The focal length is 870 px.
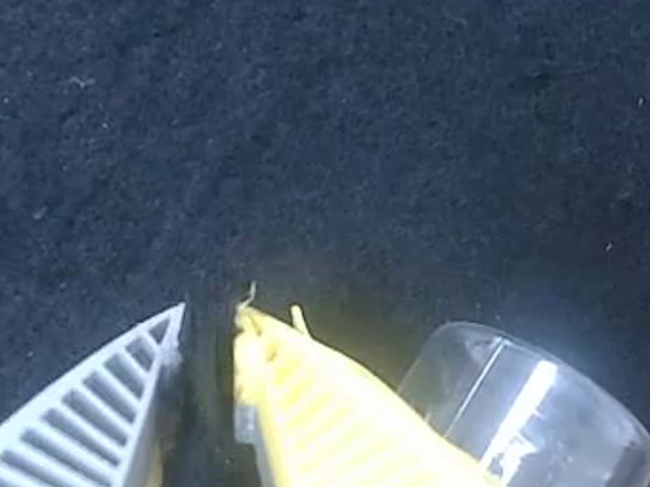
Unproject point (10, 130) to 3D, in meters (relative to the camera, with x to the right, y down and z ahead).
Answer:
(-0.060, -0.022, 0.164)

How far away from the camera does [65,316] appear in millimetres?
159

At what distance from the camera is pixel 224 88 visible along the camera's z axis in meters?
0.175

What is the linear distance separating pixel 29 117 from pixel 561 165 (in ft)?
0.359

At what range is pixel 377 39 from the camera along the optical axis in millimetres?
185

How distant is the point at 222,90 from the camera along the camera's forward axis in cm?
17.5

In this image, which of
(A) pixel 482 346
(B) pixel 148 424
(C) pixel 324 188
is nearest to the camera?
(B) pixel 148 424

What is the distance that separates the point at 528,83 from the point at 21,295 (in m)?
0.114

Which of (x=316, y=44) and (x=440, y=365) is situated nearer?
(x=440, y=365)

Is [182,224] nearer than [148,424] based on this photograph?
No

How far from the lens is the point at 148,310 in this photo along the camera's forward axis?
16.2 cm

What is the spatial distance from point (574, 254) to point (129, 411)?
0.347 feet

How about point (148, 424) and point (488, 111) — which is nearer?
point (148, 424)

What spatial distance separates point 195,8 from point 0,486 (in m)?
0.113

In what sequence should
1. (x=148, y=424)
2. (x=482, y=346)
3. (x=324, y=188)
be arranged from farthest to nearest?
(x=324, y=188), (x=482, y=346), (x=148, y=424)

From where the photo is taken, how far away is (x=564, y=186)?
18.5cm

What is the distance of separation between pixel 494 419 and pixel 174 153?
0.079m

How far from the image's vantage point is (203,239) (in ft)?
0.548

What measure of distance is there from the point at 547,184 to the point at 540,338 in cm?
3.3

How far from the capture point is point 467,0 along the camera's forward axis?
19.1 centimetres

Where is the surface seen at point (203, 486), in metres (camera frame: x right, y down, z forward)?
(-0.022, 0.043, 0.156)

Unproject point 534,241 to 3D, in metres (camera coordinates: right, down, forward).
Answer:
(0.043, 0.000, 0.181)

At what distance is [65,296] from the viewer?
159 mm
